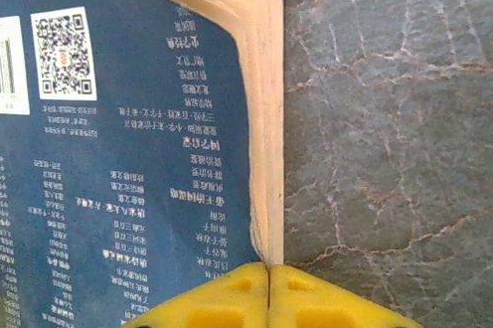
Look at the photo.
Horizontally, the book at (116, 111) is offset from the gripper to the left.
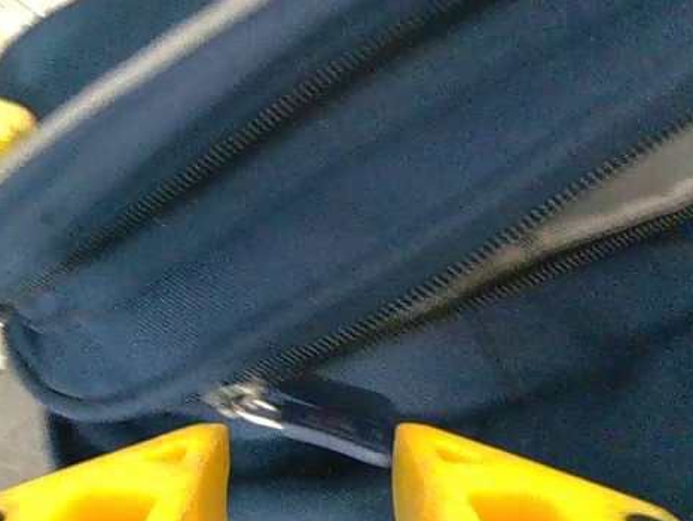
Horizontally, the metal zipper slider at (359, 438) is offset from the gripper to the right.
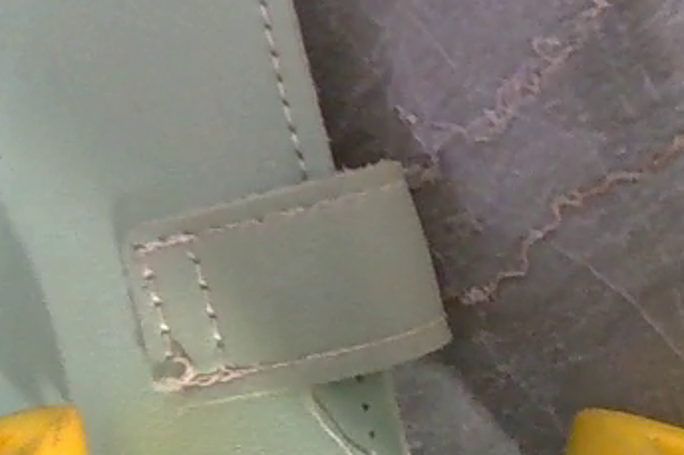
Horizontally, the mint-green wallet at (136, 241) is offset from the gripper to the left.
